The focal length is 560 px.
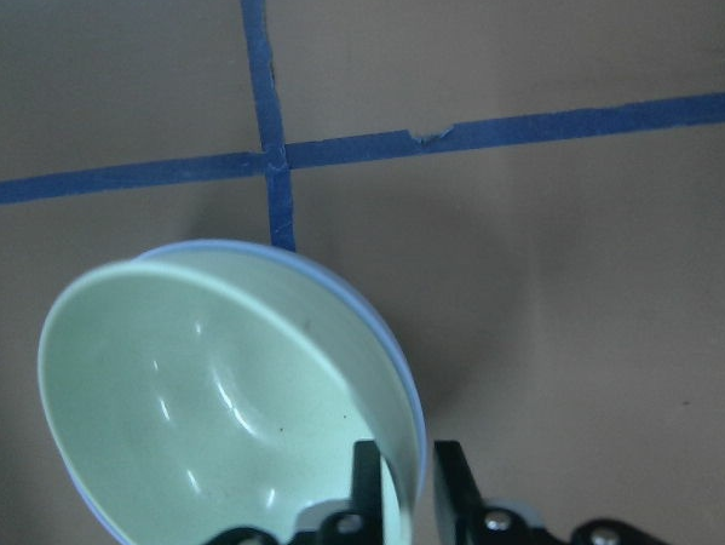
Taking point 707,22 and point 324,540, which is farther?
point 707,22

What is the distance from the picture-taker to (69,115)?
0.24 meters

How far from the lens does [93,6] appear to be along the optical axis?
22.3 centimetres

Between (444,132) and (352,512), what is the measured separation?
0.14 meters

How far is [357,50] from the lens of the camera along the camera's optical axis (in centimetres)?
20.7

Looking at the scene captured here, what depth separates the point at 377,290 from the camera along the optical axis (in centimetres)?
22.7

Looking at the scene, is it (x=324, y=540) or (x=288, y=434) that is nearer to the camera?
(x=324, y=540)

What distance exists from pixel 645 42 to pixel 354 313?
0.440 ft

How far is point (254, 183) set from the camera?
22.7 centimetres

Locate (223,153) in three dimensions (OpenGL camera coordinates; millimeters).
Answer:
(-56, 48, -227)

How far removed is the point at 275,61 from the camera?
21.4 cm

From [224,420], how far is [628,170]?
183 mm

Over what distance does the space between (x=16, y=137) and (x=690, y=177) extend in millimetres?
270

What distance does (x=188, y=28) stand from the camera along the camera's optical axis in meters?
0.22

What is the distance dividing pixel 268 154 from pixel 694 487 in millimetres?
214

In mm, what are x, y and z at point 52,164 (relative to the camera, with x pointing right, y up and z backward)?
(-134, 47, -243)

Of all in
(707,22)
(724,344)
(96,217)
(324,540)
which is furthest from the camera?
(96,217)

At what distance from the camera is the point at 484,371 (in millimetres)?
226

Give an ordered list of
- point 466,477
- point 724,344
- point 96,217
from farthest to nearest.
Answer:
point 96,217
point 724,344
point 466,477

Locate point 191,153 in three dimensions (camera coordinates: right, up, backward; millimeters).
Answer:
(-69, 48, -229)

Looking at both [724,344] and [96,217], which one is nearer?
[724,344]

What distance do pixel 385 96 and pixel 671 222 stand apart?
11.2 cm

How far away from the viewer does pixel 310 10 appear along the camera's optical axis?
0.21 meters
